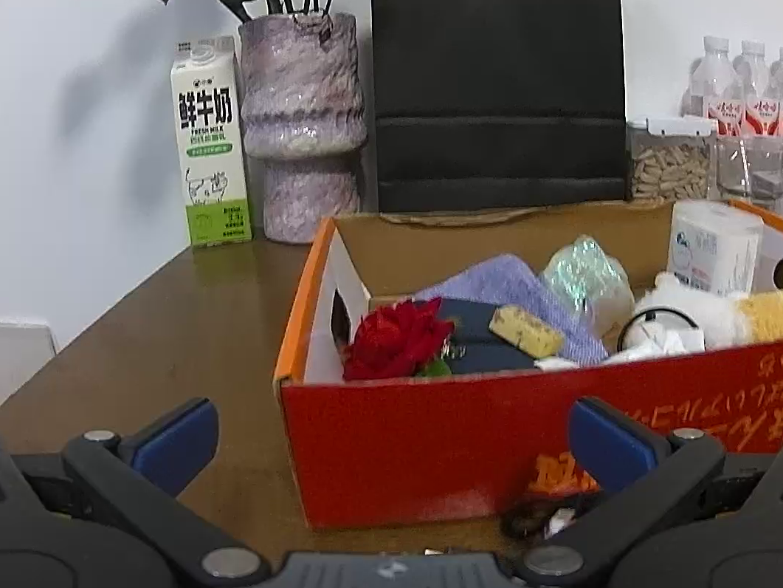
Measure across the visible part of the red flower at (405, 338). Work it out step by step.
Real span ≈ 4.3 cm
Opposite edges: (351, 343), (450, 334)
Span in pixels = √((450 − 351)² + (343 − 334)²) = 99 px
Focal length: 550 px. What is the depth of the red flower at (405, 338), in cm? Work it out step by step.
Distance from the camera = focal length × real span / span in pixels = 550 × 4.3 / 99 = 23.9 cm
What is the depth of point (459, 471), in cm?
18.8
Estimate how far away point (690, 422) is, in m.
0.186
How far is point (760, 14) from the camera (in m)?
0.553
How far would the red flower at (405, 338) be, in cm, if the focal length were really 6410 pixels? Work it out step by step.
Distance from the camera = focal length × real span / span in pixels = 6410 × 4.3 / 99 = 278.4 cm
